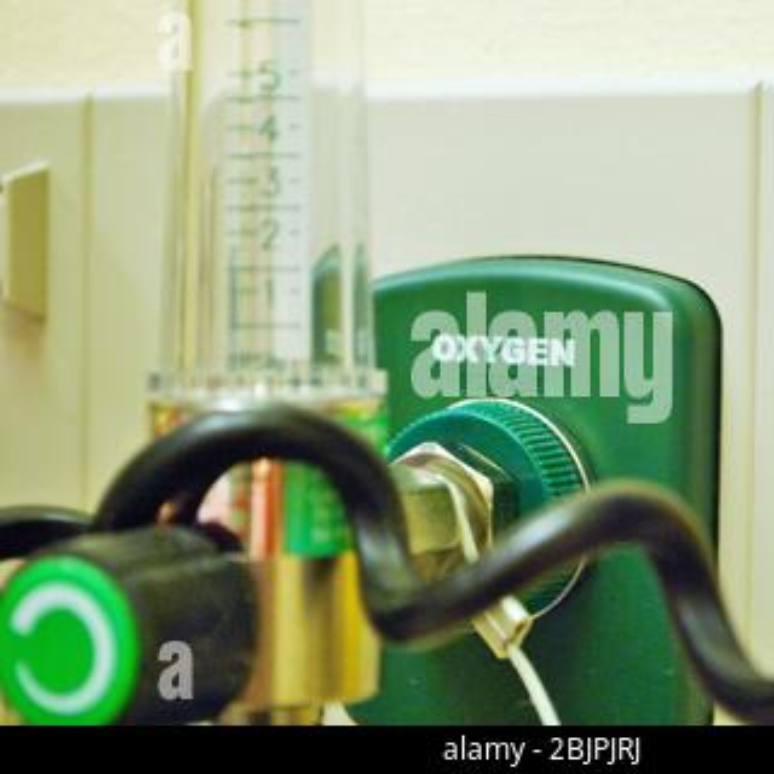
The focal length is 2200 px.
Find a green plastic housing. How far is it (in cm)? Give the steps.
Pixel: (608, 436)
Opposite edges: (559, 262), (569, 721)
Apparent size = √((569 - 559)² + (721 - 262)²) = 459 px
True size ≈ 10.5 cm
Depth = focal length × true size / apparent size = 2200 × 10.5 / 459 = 50.3 cm
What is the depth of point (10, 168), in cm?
57.4
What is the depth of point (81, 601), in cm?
37.8
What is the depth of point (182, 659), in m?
0.388
